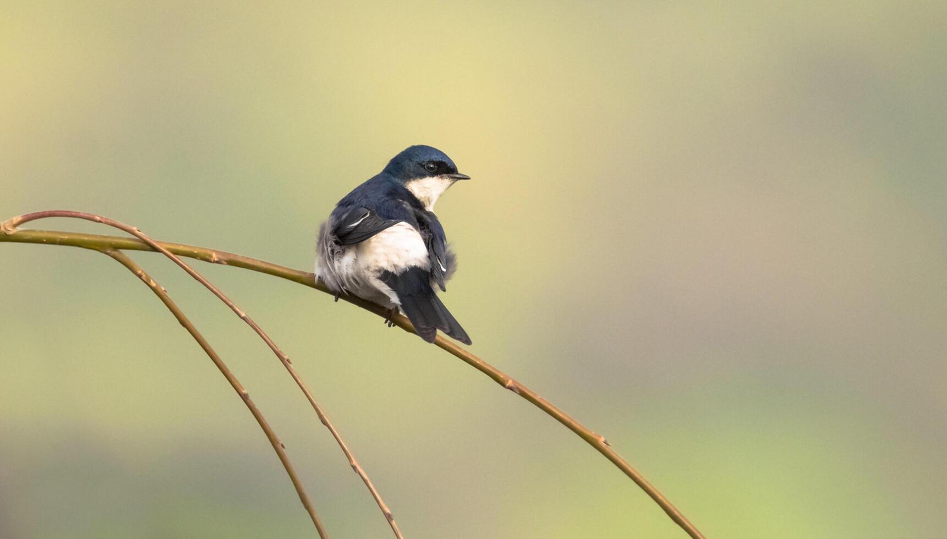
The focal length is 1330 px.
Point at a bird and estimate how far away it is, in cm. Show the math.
Pixel: (395, 242)
Edges: (391, 323), (395, 157)
Size in pixels = √((395 − 391)² + (323 − 157)²) = 166 px
True size ≈ 7.5 cm
Distance = focal length × true size ÷ size in pixels = 1330 × 7.5 ÷ 166 = 60.1 cm
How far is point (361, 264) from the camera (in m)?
0.58
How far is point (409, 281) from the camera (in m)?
0.57
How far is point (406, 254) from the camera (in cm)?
58.2
